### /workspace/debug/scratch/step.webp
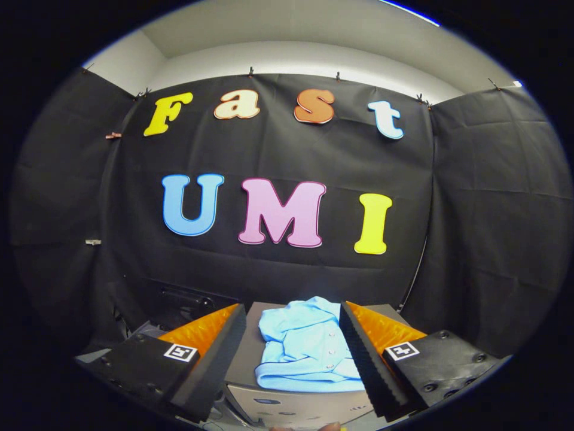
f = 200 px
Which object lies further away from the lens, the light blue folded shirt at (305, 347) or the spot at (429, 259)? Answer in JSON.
{"result": "spot at (429, 259)"}

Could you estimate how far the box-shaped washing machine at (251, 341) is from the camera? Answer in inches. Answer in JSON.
{"result_in": 11.1}

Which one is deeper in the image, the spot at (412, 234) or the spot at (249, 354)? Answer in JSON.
{"result": "spot at (412, 234)"}

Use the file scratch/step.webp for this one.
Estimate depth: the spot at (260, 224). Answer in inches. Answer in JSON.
{"result_in": 31.6}

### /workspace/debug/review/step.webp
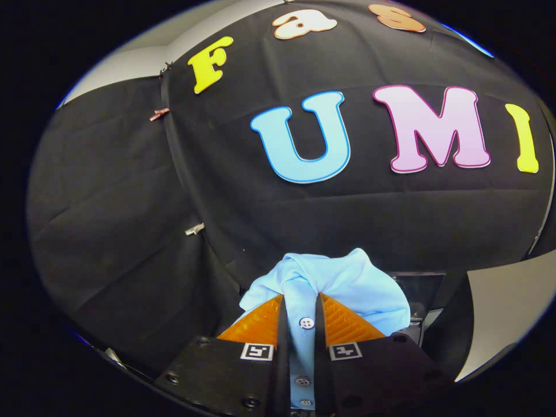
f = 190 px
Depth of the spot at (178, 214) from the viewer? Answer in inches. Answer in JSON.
{"result_in": 35.0}

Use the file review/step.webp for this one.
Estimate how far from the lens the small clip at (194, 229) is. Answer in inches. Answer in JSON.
{"result_in": 36.9}

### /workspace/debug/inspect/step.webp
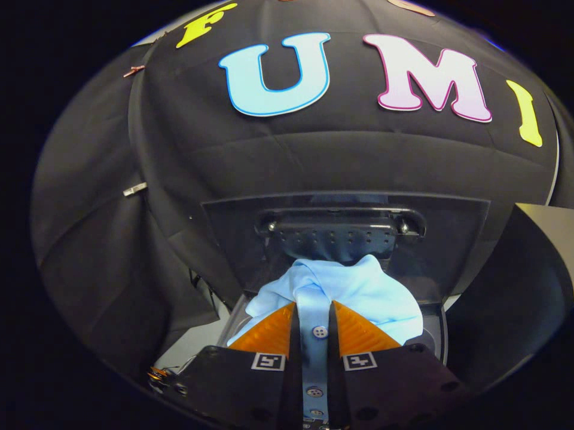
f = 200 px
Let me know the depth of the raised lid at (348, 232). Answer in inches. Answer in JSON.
{"result_in": 7.9}

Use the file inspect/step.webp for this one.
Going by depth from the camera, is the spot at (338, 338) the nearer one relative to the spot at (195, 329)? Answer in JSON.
{"result": true}

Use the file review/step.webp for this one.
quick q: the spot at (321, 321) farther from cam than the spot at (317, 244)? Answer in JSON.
{"result": false}

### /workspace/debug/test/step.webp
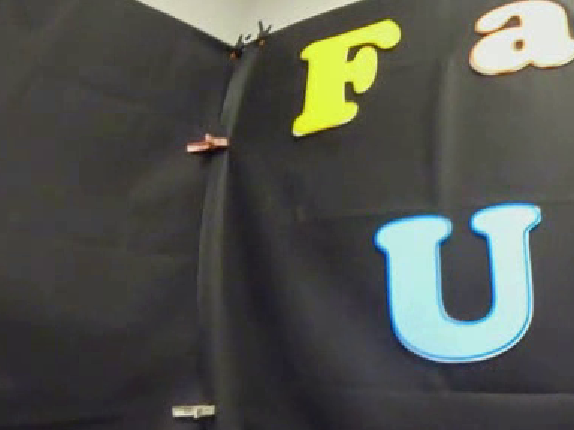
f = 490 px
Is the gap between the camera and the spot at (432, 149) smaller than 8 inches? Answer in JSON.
{"result": false}

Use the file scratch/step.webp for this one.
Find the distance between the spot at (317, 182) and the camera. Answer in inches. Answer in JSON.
{"result_in": 31.9}

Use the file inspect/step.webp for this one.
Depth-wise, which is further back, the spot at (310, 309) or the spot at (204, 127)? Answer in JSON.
{"result": "spot at (204, 127)"}

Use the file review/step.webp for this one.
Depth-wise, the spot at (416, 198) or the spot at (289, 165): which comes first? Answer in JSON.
{"result": "spot at (416, 198)"}

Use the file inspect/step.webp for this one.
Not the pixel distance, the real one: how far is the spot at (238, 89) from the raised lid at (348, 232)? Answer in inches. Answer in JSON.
{"result_in": 20.9}

